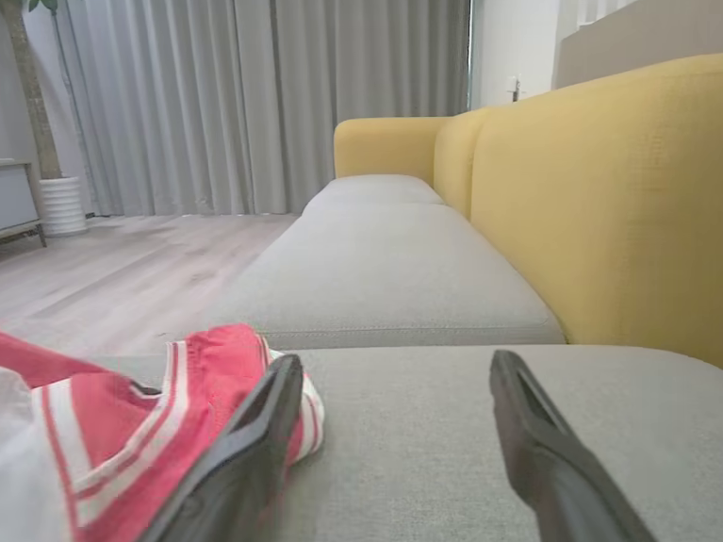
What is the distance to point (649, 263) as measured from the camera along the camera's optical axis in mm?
567

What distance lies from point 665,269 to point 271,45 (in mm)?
3596

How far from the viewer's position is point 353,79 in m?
3.65

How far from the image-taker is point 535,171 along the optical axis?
2.992 ft

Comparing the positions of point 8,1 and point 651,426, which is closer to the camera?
point 651,426

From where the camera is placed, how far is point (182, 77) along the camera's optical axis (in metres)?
3.67

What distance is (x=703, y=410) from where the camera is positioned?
0.35 m

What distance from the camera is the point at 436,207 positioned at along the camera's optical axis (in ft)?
5.09

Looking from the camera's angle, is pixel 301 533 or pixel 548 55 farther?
pixel 548 55

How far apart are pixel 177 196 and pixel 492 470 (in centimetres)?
401.2

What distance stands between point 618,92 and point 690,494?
1.854 feet

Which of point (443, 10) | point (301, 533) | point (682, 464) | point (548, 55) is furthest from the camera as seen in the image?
point (443, 10)

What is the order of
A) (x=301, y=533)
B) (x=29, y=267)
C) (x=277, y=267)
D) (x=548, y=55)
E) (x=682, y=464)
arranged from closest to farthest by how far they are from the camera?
(x=301, y=533) < (x=682, y=464) < (x=277, y=267) < (x=548, y=55) < (x=29, y=267)

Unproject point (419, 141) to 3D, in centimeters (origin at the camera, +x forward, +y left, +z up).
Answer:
(283.4, -34.8, 75.4)

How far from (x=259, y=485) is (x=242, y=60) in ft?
13.06

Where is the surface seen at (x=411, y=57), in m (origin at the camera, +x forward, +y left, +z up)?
(3.599, -0.373, 1.553)

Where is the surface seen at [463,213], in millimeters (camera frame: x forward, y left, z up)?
(1750, -380, 212)

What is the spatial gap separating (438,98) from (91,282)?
269.6 centimetres

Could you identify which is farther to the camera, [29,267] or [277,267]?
[29,267]

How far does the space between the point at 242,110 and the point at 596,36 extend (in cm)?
287.1

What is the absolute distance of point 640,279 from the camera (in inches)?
22.72

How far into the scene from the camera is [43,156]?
3187 mm

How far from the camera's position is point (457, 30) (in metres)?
3.53
